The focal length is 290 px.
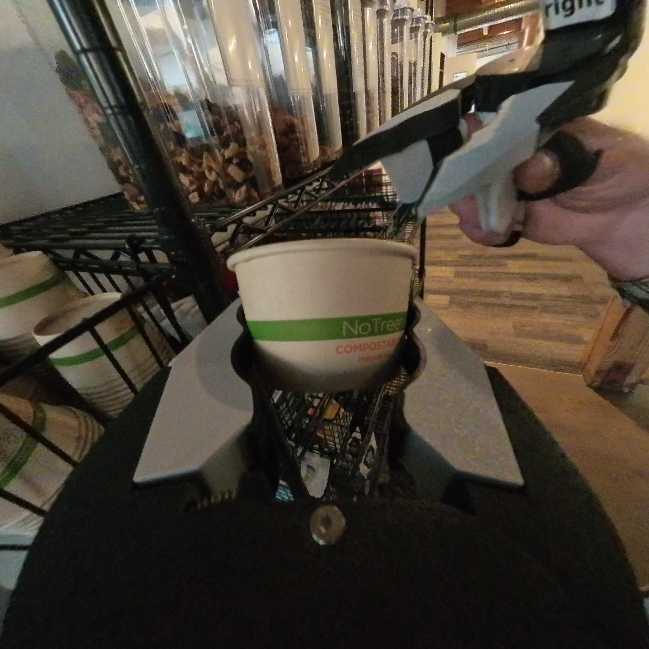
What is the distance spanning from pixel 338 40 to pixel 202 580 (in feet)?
2.105

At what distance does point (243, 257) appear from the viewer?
88 millimetres

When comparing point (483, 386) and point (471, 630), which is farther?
point (483, 386)

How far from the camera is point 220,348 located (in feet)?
0.319

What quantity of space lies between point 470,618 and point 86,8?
25.4cm

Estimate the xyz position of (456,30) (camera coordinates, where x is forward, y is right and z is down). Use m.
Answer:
(4.723, 2.191, -4.872)

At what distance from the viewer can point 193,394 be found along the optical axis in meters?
0.080

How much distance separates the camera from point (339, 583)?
4.2cm

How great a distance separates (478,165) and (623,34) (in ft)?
0.395

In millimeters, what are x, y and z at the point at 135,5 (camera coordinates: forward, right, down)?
(219, -142, -240)

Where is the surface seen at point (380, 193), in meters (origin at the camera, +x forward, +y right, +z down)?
(0.661, 0.131, -0.303)

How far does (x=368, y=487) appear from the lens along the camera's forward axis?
85.8 centimetres

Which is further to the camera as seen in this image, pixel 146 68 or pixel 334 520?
pixel 146 68

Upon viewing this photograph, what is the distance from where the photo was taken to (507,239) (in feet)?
0.710

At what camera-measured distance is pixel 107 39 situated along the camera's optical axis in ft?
0.483

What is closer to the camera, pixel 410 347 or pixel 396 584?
pixel 396 584

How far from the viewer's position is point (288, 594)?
0.042m

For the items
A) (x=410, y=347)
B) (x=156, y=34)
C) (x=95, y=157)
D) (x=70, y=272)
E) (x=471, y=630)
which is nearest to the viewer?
(x=471, y=630)

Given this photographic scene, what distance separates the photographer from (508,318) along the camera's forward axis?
2.063 m

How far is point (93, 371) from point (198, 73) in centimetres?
24.5

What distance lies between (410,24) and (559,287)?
232.9 centimetres

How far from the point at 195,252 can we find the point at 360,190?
54.5cm

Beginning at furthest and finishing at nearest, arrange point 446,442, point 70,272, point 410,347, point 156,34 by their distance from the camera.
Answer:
point 70,272
point 156,34
point 410,347
point 446,442
